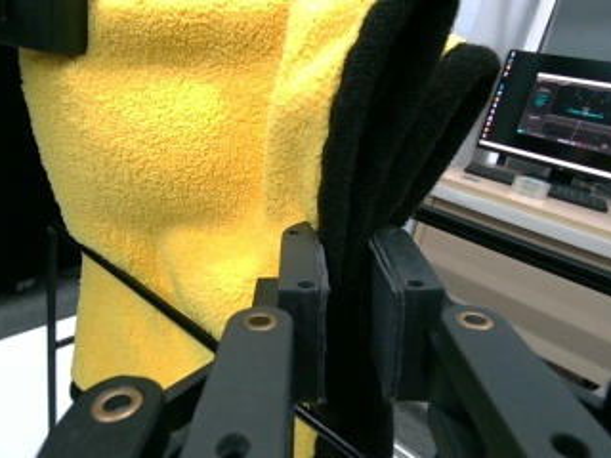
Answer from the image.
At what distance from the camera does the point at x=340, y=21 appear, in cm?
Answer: 9.2 cm
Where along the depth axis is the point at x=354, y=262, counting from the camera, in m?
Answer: 0.094 m
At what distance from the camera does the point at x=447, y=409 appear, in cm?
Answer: 6.9 cm
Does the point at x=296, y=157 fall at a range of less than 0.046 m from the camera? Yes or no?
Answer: no
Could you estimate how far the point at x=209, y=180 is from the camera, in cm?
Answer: 12.6 cm
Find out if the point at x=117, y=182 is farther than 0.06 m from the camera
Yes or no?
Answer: yes
